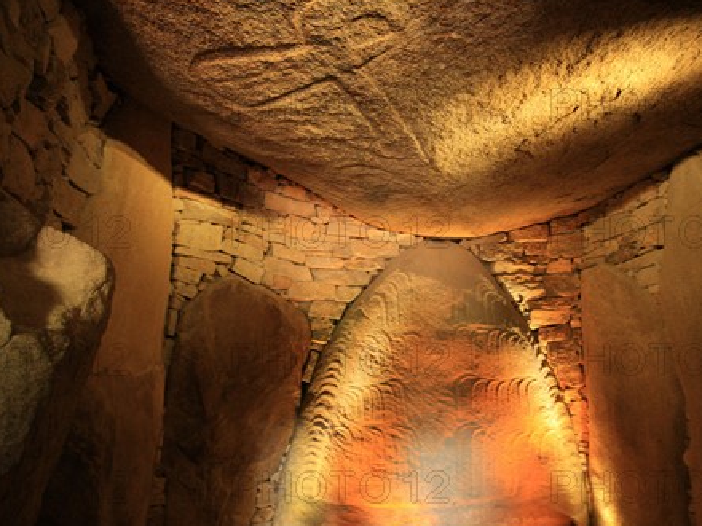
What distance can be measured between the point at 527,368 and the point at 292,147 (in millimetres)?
2528

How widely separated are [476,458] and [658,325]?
1.63 meters

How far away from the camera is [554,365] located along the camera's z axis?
4.07m

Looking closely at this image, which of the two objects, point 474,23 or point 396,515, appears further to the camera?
point 396,515

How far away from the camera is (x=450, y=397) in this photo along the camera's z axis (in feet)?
12.6

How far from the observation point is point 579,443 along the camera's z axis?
390cm

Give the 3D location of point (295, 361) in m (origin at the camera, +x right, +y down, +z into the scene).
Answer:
(-0.39, 0.72, 3.69)

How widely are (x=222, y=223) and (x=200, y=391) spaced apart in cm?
112

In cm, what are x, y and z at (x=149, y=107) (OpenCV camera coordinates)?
(-115, -89, 301)

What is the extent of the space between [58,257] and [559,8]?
7.07 feet

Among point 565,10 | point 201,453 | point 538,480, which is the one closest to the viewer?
point 565,10

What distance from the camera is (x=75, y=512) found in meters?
2.23

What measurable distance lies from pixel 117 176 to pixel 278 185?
1332 millimetres

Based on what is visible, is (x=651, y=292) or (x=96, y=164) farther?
(x=651, y=292)

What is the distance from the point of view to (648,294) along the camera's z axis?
3360mm

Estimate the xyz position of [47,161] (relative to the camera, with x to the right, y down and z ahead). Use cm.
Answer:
(-122, -41, 215)

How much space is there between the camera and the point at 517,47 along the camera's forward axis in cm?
227

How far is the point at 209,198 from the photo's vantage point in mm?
3464

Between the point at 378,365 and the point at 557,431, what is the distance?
154 centimetres

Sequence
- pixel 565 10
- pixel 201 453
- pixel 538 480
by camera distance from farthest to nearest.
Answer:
1. pixel 538 480
2. pixel 201 453
3. pixel 565 10

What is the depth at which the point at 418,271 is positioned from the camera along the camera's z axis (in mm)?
4214

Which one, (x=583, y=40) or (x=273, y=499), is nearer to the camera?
(x=583, y=40)

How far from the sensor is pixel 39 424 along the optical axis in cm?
155
